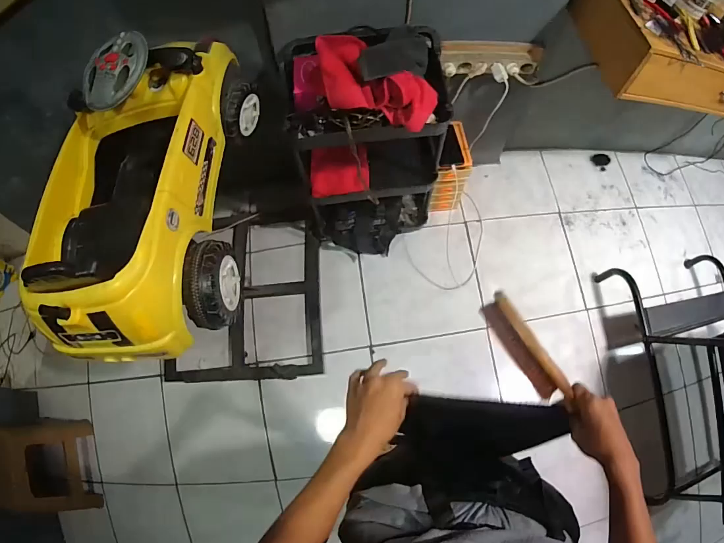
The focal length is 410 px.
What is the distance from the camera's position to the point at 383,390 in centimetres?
46.2

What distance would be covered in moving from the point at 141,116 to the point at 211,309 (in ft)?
1.559

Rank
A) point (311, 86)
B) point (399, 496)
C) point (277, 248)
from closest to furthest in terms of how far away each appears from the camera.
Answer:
point (399, 496)
point (311, 86)
point (277, 248)

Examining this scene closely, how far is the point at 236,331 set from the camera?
4.435 ft

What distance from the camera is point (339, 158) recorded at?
1208mm

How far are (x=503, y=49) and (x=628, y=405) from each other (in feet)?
3.965

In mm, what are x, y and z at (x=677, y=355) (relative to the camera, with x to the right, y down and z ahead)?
(1227, 325, 1213)

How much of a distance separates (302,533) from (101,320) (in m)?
0.432

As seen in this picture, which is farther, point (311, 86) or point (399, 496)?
point (311, 86)

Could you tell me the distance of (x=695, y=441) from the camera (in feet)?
3.579

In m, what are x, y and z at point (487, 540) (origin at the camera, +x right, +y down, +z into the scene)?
(0.101, 0.242, 0.292)

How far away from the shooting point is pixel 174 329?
1.948ft

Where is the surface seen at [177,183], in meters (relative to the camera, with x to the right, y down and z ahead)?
(-0.306, -0.143, 0.600)

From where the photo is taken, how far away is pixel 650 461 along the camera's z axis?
978 millimetres

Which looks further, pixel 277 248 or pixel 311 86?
pixel 277 248

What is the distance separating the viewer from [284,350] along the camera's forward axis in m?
1.304

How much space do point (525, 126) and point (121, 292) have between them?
141.6 centimetres

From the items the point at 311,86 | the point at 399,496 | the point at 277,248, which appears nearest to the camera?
the point at 399,496

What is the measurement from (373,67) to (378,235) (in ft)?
2.239

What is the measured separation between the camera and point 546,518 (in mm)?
375

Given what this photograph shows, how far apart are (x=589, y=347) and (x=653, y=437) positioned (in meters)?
0.409

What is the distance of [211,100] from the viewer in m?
0.724
